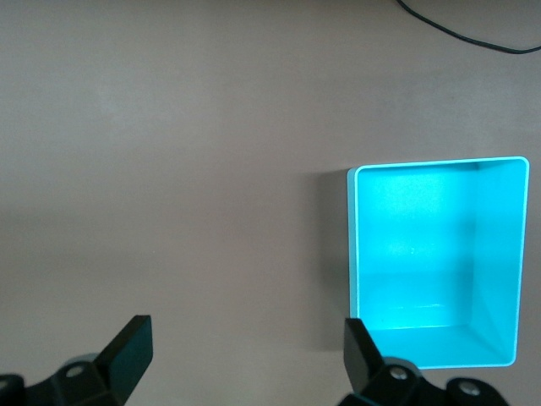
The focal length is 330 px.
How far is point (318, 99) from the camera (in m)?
0.53
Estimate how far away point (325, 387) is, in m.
0.62
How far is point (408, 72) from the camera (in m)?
0.52
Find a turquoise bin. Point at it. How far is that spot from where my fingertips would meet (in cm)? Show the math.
Where the fingertips would meet: at (250, 323), depth ≈ 16.4 cm
Turquoise bin: at (436, 227), depth ≈ 56.1 cm
Forward = object depth - fingertip depth = 56.1 - 16.4 = 39.7 cm
Right of the fingertips ≈ 29.4 cm
Down from the fingertips ≈ -1.9 cm
Distance = √(forward² + right² + down²) = √(39.7² + 29.4² + (-1.9)²) = 49.4 cm
